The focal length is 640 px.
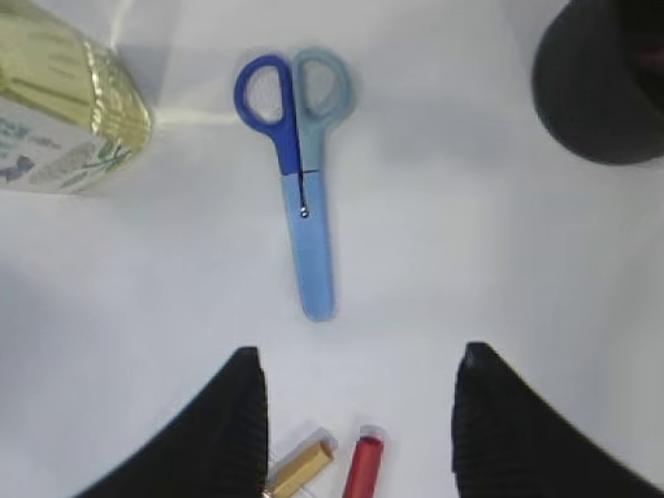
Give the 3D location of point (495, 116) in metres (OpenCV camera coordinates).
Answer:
(0.075, -0.060, 0.286)

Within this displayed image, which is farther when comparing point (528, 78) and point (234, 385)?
point (528, 78)

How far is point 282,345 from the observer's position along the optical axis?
30.1 cm

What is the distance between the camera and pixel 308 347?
0.300 meters

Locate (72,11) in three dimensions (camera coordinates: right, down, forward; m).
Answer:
(-0.121, -0.111, 0.302)

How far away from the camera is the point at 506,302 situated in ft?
0.952

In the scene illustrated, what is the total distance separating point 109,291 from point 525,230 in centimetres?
19.6

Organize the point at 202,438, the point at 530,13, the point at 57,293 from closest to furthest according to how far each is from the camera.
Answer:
the point at 202,438 < the point at 530,13 < the point at 57,293

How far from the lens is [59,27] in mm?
244

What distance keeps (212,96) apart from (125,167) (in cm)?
5.3

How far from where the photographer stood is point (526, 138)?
11.24 inches

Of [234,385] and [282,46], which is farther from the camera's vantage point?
[282,46]

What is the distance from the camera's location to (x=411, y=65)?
0.289m

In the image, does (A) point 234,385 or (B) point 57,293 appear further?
(B) point 57,293

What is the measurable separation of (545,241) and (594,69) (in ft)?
0.325

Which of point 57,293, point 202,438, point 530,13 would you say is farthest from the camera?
point 57,293

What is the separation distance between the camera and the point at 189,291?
30.4 centimetres

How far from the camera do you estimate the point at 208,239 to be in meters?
0.302

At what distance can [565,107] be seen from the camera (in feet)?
0.817

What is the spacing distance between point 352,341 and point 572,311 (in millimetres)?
101

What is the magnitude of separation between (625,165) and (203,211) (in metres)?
0.194

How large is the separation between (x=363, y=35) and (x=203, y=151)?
91 millimetres

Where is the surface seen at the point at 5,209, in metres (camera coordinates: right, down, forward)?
(-0.154, -0.019, 0.312)
